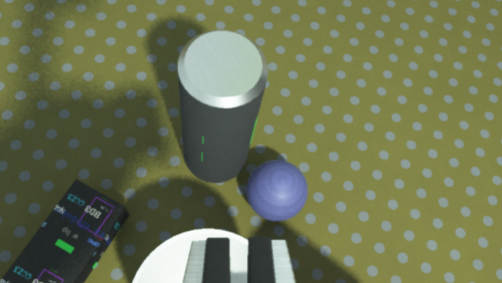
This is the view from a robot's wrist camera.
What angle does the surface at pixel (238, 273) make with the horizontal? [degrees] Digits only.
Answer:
77
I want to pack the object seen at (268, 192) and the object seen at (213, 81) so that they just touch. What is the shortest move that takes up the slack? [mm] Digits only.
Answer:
11
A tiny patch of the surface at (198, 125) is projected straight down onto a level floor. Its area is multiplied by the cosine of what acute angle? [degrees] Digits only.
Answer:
90
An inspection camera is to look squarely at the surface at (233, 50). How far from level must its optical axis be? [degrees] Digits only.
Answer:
90
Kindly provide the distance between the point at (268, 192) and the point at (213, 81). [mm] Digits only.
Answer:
106
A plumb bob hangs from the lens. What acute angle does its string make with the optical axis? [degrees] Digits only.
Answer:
26
